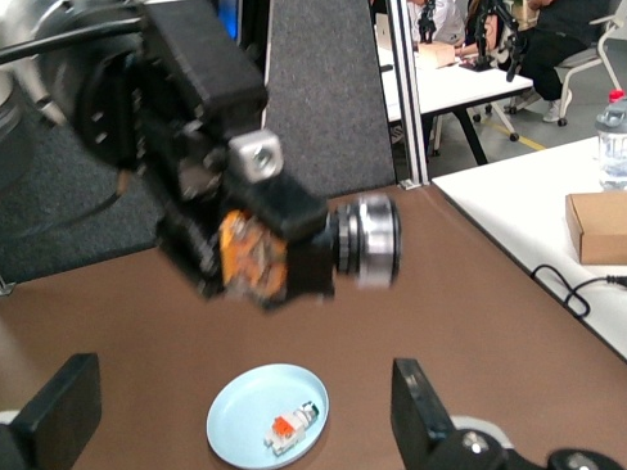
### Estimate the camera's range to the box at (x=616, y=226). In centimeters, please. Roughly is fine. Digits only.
89

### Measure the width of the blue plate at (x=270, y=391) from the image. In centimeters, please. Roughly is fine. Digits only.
18

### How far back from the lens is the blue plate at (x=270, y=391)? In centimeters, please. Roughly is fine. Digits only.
77

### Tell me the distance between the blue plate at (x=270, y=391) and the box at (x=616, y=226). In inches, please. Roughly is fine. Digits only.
27

